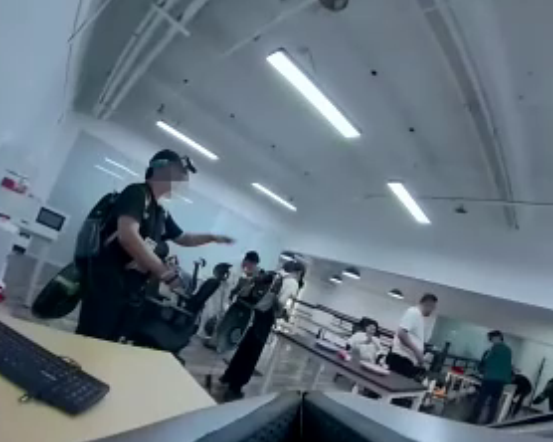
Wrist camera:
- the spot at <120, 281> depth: 4.8 feet.
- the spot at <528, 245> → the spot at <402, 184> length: 8.3 feet.
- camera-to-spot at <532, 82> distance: 6.5 feet.
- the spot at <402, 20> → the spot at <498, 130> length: 5.0 feet.
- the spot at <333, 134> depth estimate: 14.2 feet.
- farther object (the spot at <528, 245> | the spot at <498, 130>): The spot at <528, 245>.
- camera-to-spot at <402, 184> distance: 11.0 feet.
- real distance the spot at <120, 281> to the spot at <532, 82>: 11.1 feet.
